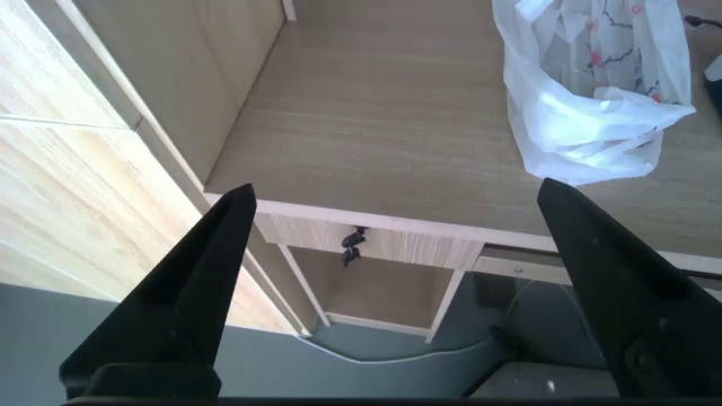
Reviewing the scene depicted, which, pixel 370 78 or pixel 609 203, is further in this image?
pixel 370 78

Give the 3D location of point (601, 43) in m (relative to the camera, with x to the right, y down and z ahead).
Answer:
(0.304, -0.208, 0.459)

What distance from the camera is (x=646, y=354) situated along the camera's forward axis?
0.079m

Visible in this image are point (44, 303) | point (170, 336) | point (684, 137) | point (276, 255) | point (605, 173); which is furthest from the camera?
point (44, 303)

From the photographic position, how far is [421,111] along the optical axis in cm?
44.1

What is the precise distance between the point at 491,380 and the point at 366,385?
0.991 ft

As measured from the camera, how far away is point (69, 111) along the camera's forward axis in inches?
11.28

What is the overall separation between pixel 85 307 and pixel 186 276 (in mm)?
1264

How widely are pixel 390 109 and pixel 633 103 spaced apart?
23.9cm

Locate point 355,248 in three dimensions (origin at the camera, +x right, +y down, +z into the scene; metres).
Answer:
(-0.005, 0.047, 0.436)

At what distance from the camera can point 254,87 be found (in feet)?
1.563

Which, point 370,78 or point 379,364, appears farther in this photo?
point 379,364

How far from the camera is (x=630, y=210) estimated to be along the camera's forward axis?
367mm

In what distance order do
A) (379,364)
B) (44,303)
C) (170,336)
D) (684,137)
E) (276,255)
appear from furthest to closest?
(44,303)
(379,364)
(276,255)
(684,137)
(170,336)

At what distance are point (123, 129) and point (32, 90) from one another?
0.063m

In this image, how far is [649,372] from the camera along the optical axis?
79 millimetres

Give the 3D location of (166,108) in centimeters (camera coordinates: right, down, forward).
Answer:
(-16.9, -8.7, 32.0)

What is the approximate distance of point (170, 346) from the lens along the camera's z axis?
7.7cm

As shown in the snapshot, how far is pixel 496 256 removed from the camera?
43.5cm

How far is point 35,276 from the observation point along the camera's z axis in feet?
2.672

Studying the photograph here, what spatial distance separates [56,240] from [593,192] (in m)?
0.736

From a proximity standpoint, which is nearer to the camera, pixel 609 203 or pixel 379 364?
pixel 609 203

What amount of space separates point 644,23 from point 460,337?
758 millimetres
